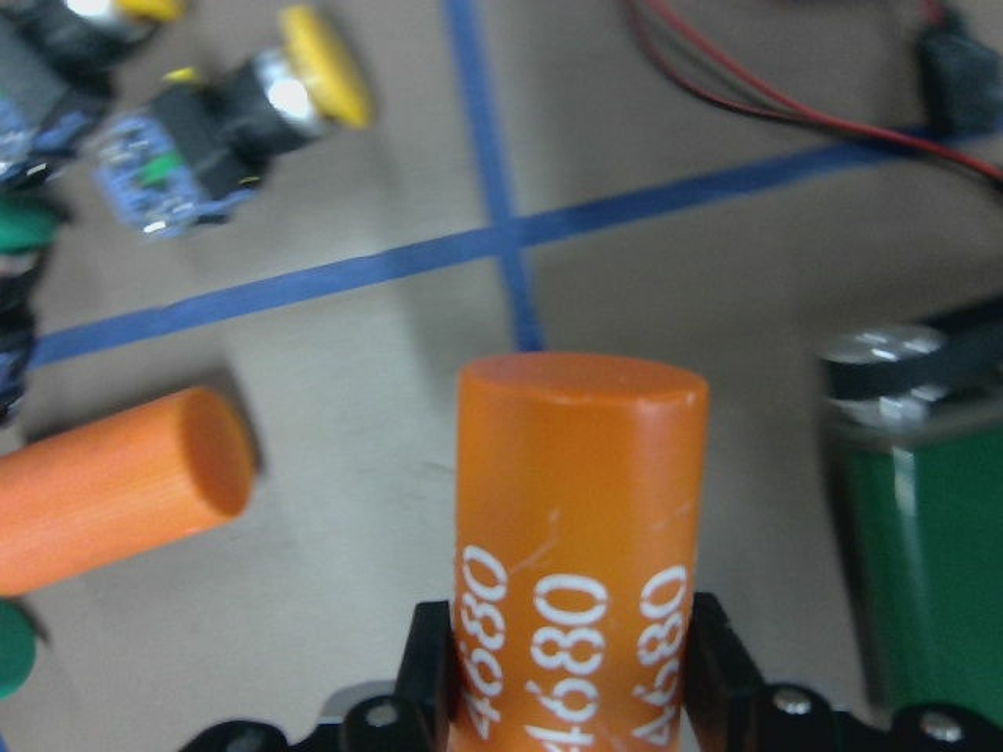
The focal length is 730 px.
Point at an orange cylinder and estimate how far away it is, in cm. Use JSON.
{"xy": [579, 519], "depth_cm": 11.9}
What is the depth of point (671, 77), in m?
0.238
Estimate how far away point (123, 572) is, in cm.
27.7
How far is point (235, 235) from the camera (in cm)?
25.1
